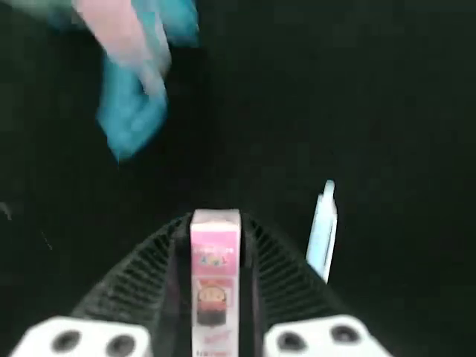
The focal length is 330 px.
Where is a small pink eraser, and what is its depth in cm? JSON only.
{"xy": [216, 230], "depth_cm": 12.0}
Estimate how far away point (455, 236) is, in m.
0.199
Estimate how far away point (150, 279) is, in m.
0.095
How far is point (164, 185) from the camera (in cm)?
20.5
